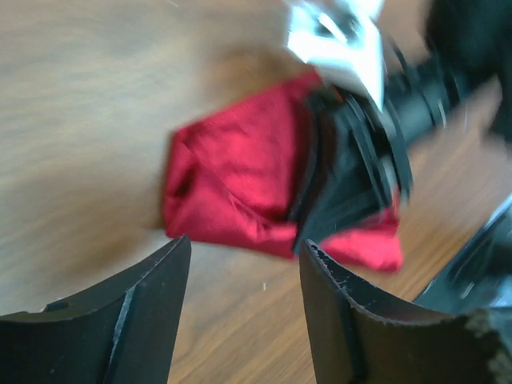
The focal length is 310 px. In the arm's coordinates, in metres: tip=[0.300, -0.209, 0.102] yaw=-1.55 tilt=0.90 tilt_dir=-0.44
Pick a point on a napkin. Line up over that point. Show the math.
Napkin: pixel (232, 176)
Going straight down, the gripper lands at: (190, 223)
Offset right in the picture: about 0.037 m
Offset up in the picture: about 0.033 m
Picture right, in the arm's axes = (cos(yaw), sin(yaw)) = (cos(-1.55), sin(-1.55)) = (0.021, -1.000)
Picture up, in the arm's axes = (-sin(yaw), cos(yaw)) = (1.000, 0.021)
Move = offset right * picture right + offset up * picture up = 0.037 * (0.021, -1.000) + 0.033 * (1.000, 0.021) = (0.034, -0.036) m
Target = tip + move = (0.300, -0.209) + (0.034, -0.036) = (0.334, -0.245) m
Distance to move = sqrt(0.034^2 + (-0.036)^2) = 0.050 m
Lined up before the move (within 0.02 m)? 0.050 >= 0.02, so no
